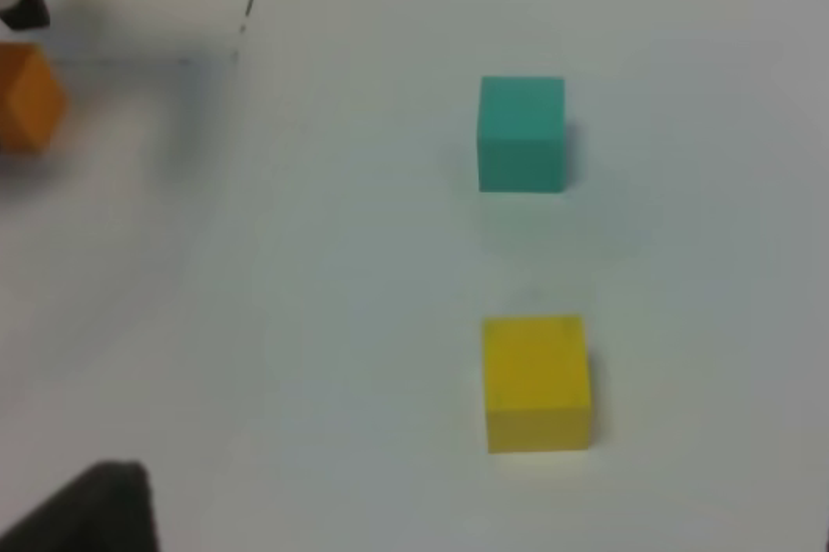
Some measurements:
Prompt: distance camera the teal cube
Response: 0.432 metres

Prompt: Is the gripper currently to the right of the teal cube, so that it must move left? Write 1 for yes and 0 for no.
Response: 0

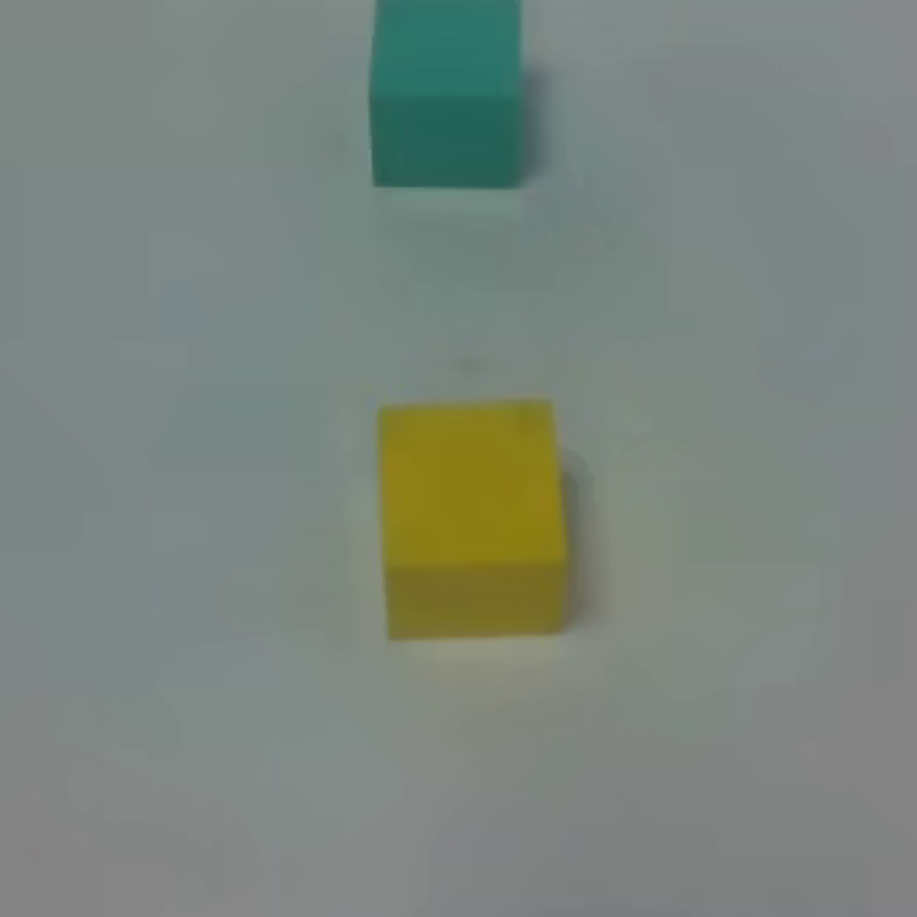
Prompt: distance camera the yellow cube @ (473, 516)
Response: 0.355 metres

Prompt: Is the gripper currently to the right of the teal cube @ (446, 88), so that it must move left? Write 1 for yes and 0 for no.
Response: 0

